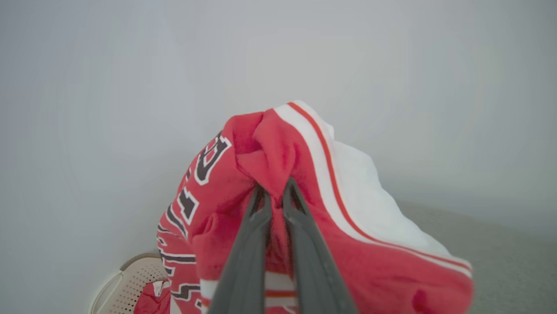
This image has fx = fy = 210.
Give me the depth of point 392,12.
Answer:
31.6 cm.
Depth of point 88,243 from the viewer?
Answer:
47.2 cm.
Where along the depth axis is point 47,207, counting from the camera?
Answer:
38.6 cm.
